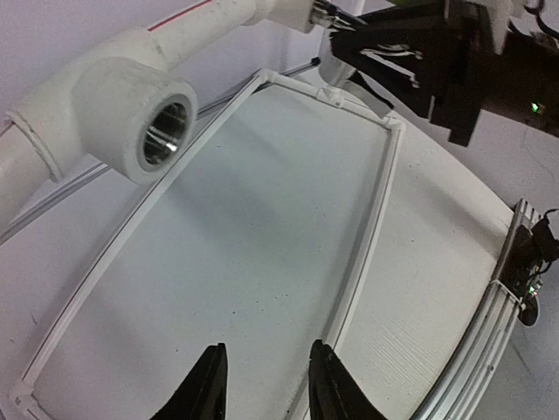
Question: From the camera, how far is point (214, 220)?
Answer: ~509 mm

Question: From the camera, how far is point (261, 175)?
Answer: ~577 mm

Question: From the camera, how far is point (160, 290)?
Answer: ~429 mm

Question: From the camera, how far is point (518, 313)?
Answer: ~443 mm

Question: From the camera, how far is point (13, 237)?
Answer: ~430 mm

